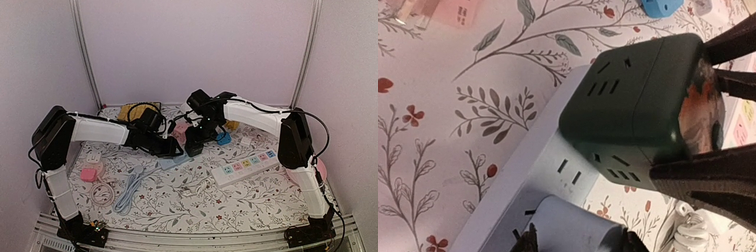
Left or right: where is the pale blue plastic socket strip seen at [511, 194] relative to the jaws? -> left
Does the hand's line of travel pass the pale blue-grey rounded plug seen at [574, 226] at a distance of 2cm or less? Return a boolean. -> true
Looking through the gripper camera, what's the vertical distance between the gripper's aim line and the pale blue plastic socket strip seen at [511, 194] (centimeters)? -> up 1.0cm
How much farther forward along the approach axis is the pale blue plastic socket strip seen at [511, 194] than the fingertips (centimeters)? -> 1.9cm
